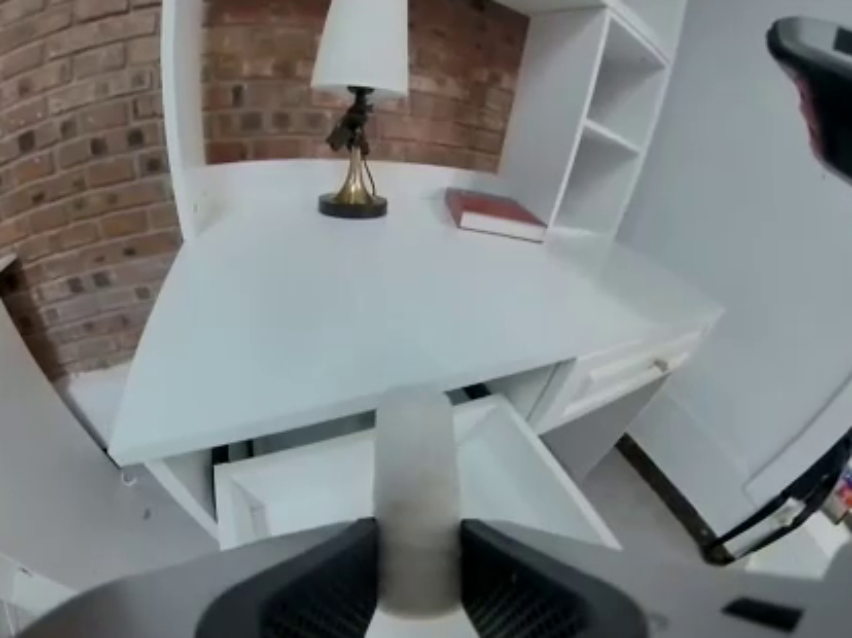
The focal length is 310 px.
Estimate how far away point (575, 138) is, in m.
0.53
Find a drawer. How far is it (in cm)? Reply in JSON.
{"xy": [531, 480], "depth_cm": 35.3}
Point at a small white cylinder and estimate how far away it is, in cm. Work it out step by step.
Pixel: (420, 492)
Endpoints: (373, 502), (459, 502)
Apparent size = 459 - 373 = 86 px
True size: about 3.2 cm
Distance = focal length * true size / apparent size = 310 * 3.2 / 86 = 11.5 cm
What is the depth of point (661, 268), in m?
0.67
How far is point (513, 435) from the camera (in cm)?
37.6
